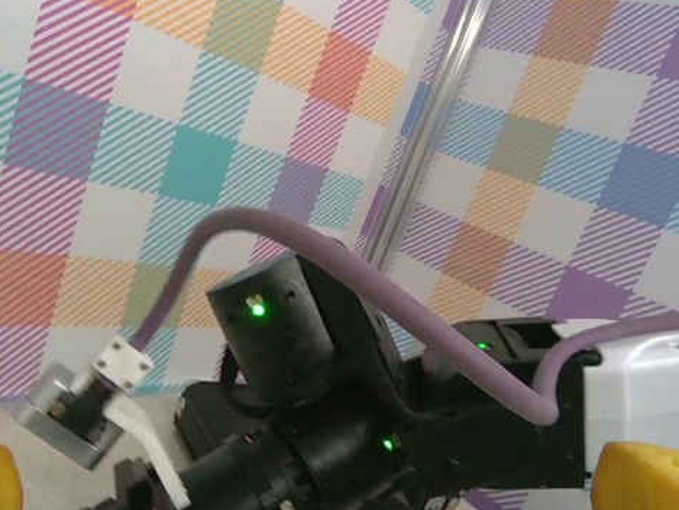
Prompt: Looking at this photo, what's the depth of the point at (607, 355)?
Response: Roughly 24.1cm.

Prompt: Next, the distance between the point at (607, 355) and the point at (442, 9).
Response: Roughly 78.4cm.

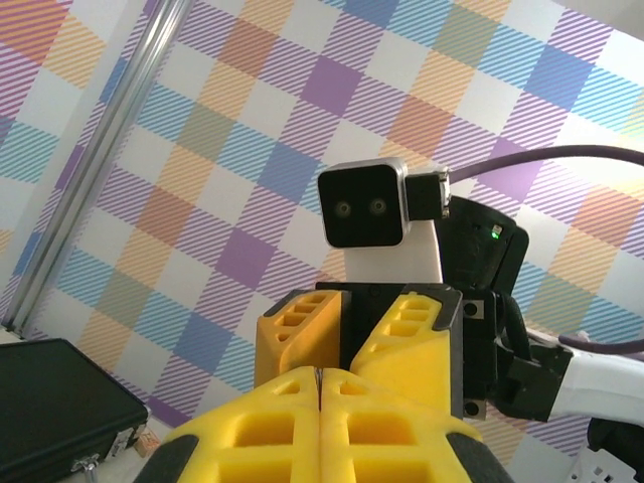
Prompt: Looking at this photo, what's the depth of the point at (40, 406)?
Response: Roughly 45.8cm.

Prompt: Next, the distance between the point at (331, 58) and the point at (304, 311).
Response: Roughly 66.2cm.

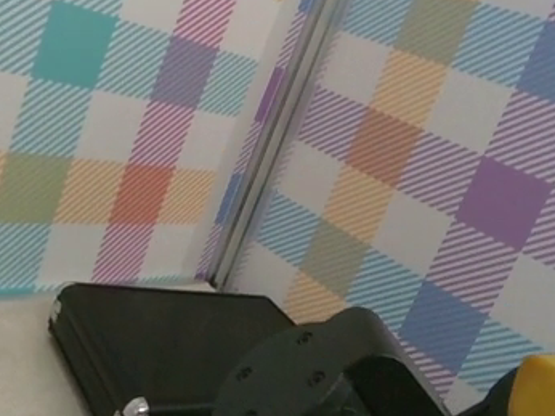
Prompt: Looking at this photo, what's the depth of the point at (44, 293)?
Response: Roughly 78.6cm.

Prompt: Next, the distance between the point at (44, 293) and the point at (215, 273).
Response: Roughly 31.9cm.

